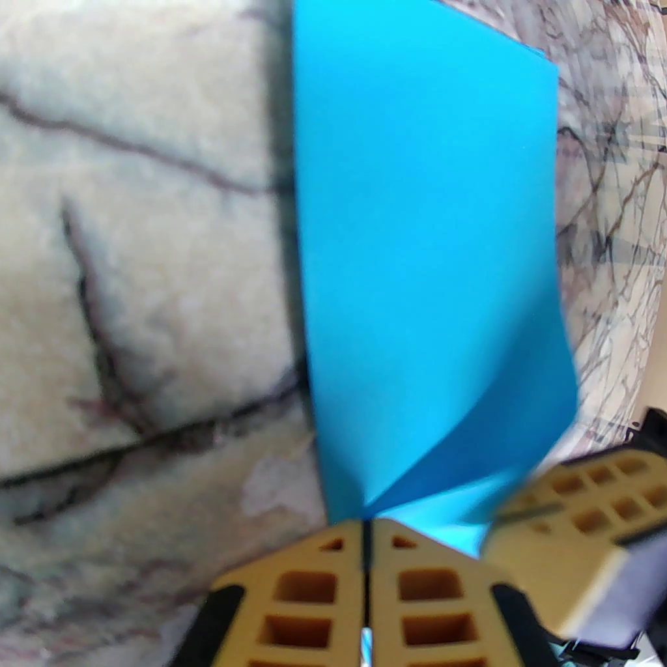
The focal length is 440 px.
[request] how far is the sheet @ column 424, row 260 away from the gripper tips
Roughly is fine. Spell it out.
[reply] sixty millimetres
